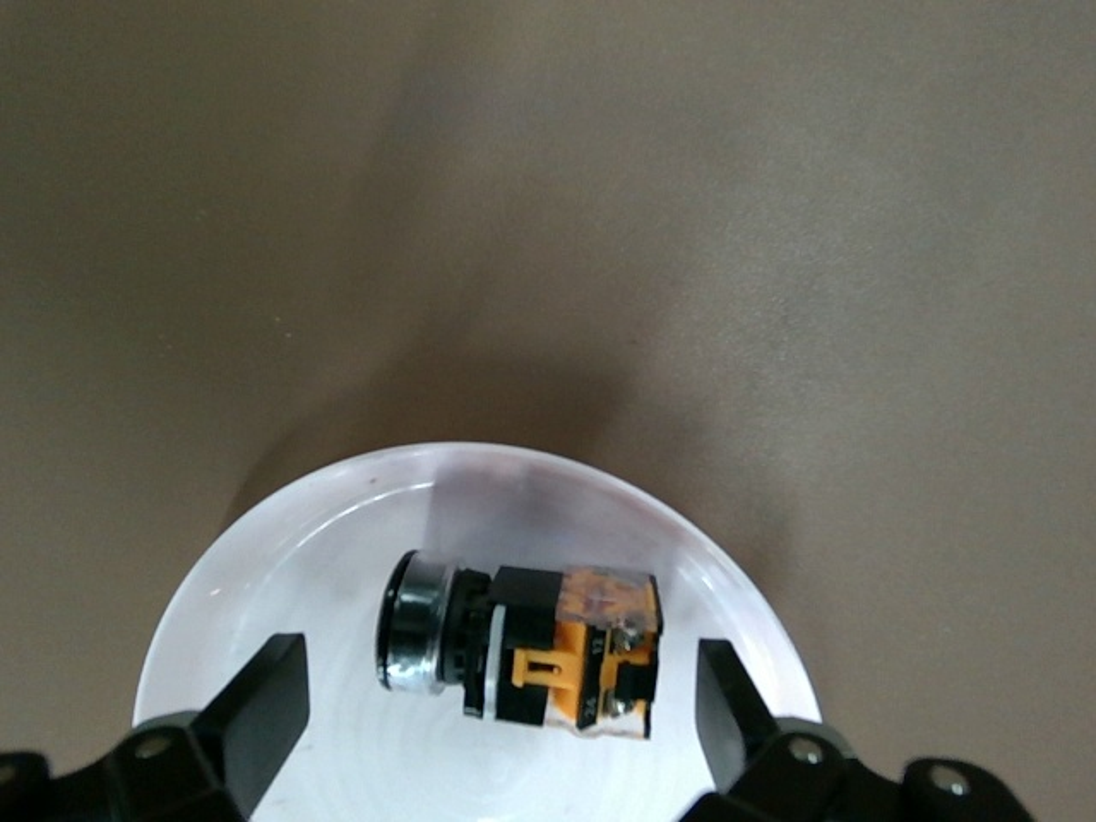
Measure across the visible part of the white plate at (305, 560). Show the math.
Physical span ≈ 16.9 cm
Edges: (156, 632), (785, 632)
Apparent span = 785 - 156 = 629 px
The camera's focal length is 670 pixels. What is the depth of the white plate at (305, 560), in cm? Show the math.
Distance = focal length × physical span / apparent span = 670 × 16.9 / 629 = 18.0 cm
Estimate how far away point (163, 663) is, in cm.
18.4
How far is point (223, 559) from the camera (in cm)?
18.0
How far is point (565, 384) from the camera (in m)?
0.180
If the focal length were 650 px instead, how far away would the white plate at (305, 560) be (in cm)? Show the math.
Distance = focal length × physical span / apparent span = 650 × 16.9 / 629 = 17.5 cm
